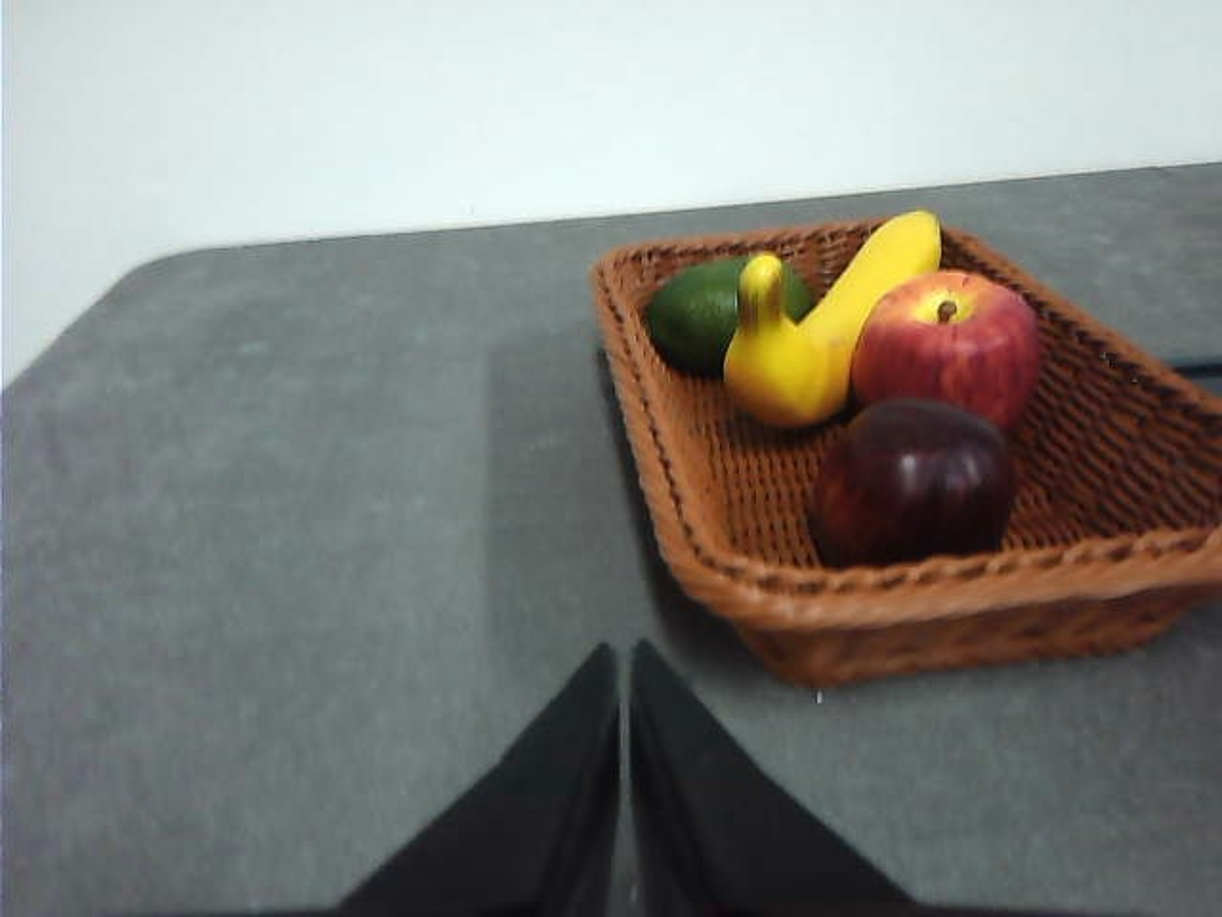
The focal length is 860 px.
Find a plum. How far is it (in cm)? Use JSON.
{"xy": [913, 478], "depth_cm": 26.6}
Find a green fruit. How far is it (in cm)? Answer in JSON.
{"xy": [697, 312], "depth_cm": 41.5}
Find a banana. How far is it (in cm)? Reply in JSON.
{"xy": [825, 325], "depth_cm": 37.2}
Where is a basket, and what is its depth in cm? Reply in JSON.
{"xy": [736, 574], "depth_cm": 22.7}
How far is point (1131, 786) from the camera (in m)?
0.24
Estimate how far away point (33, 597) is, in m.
0.33
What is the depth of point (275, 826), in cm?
24.4
